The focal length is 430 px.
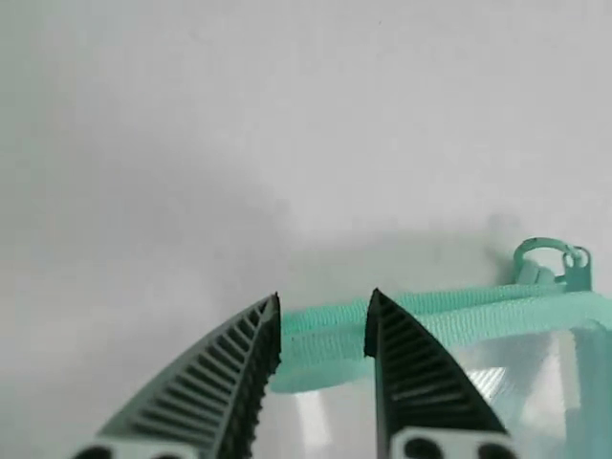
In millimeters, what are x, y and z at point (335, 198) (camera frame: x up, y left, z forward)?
(13, -12, 178)

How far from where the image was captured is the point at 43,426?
6.36 inches

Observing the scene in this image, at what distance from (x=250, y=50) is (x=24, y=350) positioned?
14.5 cm

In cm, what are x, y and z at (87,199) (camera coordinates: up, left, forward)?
(1.2, 8.4, 16.7)

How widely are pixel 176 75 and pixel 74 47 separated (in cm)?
4.0

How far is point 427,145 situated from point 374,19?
5.8cm

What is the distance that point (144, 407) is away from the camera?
8.3 cm

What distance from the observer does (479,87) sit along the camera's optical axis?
18.7 centimetres

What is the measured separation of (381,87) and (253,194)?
70 millimetres

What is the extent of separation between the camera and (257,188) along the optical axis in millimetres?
175

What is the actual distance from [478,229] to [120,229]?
5.78 inches

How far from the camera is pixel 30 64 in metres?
0.166

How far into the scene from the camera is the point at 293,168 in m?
0.177

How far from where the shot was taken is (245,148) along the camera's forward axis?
0.573 feet

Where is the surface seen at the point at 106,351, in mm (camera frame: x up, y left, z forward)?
(-46, 76, 165)

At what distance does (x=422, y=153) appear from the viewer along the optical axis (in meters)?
0.183

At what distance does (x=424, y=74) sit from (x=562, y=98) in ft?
0.210

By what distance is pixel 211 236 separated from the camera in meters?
0.172
